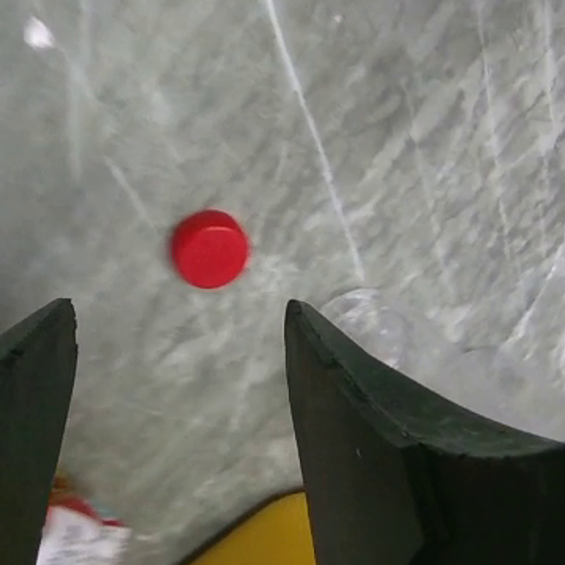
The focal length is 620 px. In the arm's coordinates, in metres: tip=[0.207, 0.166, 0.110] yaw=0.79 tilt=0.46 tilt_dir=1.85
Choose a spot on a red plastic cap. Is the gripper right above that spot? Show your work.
Red plastic cap: pixel (210, 245)
Spot straight below the gripper: (125, 168)
Error right in the picture ≈ 0.031 m
Error up in the picture ≈ -0.031 m
Picture right, in the arm's axes = (cos(yaw), sin(yaw)) = (cos(0.79), sin(0.79)) = (0.704, 0.710)
Picture up, in the arm's axes = (-sin(yaw), cos(yaw)) = (-0.710, 0.704)
Move = error right × picture right + error up × picture up = 0.031 × (0.704, 0.710) + (-0.031) × (-0.710, 0.704) = (0.044, 0.000) m
Goal = tip + move = (0.207, 0.166) + (0.044, 0.000) = (0.251, 0.166) m
Length of the move = √(0.044² + 0.000²) = 0.044 m
Lined up (within 0.02 m)? 0.044 ≥ 0.02, so no
